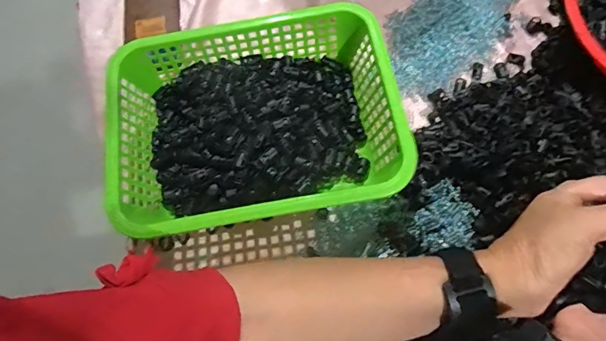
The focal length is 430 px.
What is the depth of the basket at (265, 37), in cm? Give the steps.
Edges: (104, 145), (400, 93)
Physical size ~ 32.4 cm
Size in the image = sqrt((400 - 104)**2 + (145 - 93)**2) = 301 px
Distance from the camera = focal length * physical size / size in the image = 430 * 32.4 / 301 = 46.3 cm
